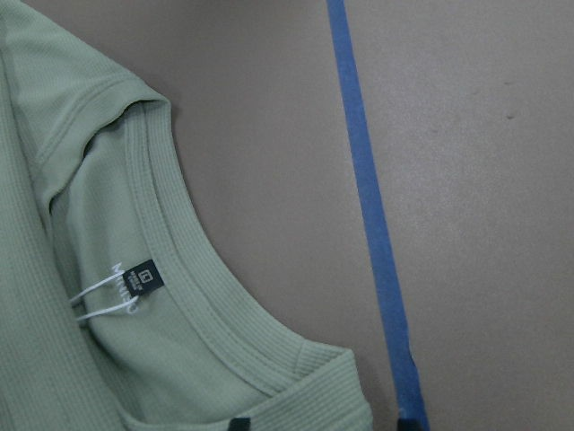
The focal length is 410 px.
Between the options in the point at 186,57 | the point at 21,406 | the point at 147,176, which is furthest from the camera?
the point at 186,57

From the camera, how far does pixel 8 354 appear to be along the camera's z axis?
18.0 cm

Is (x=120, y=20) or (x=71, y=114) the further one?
(x=120, y=20)

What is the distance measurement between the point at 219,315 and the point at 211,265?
2.4cm

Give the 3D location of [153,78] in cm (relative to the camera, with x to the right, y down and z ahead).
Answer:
(-7.9, -7.9, 24.3)

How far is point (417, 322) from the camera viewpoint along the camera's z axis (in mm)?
171

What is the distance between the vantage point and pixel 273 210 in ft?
0.654

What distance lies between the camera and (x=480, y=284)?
17.5cm

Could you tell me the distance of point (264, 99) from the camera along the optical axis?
227mm

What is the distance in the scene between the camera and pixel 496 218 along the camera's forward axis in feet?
0.608

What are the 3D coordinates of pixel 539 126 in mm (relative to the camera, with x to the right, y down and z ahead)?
(123, -43, 202)

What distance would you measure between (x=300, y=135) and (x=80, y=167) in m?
0.119

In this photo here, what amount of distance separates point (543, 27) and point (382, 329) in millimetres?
189

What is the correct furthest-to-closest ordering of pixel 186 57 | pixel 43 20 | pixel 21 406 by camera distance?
pixel 43 20 → pixel 186 57 → pixel 21 406

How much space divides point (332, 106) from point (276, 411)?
149 mm

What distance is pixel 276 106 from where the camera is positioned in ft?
0.735

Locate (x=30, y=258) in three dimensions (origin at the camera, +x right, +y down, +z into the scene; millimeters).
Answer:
(-124, 21, 199)

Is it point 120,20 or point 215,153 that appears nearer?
point 215,153

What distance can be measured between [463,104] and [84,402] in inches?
8.71

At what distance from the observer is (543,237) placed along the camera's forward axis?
0.180 metres

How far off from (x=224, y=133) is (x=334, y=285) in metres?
0.100

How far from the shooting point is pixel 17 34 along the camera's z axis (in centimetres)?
26.9

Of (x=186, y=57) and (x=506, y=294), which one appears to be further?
(x=186, y=57)
